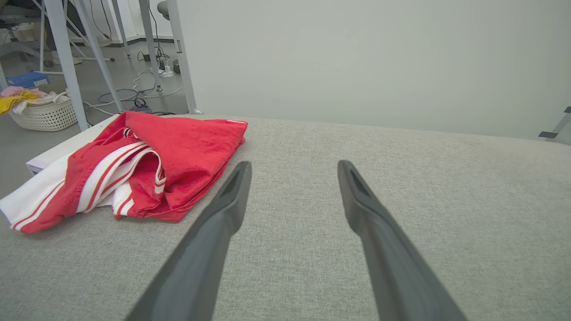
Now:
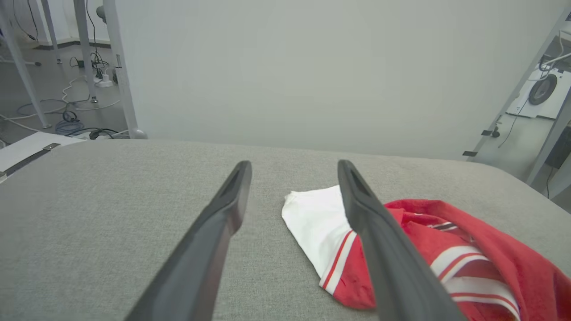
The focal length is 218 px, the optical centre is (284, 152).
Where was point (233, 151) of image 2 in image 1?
[282, 124]
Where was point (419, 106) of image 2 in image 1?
[488, 78]
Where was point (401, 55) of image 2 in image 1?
[467, 19]
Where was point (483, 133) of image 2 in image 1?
[566, 110]
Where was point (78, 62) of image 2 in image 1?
[144, 56]
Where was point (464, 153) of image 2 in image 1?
[540, 134]
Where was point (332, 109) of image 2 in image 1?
[383, 84]
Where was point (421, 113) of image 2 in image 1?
[490, 86]
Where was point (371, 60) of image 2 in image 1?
[430, 27]
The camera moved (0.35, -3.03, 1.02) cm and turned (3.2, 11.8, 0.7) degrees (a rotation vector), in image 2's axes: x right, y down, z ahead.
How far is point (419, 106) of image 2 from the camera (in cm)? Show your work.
Match in image 1: (488, 78)
Lens distortion: too large to triangulate
Depth: about 68.7 cm
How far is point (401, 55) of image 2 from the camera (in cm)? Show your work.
Match in image 1: (467, 19)
Lens distortion: too large to triangulate
Depth: about 59.6 cm
